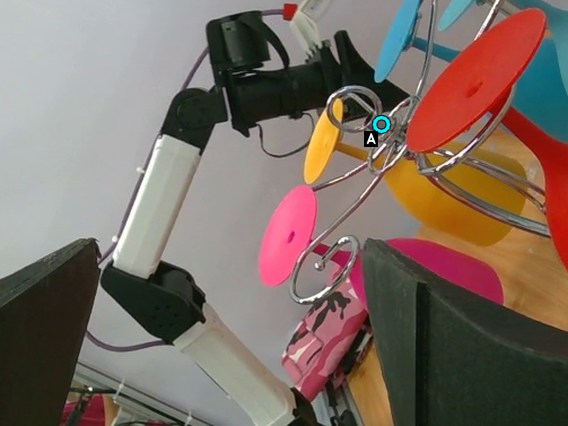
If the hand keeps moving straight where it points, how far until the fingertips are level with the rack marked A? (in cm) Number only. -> 14.4
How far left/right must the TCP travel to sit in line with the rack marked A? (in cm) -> right 8.8
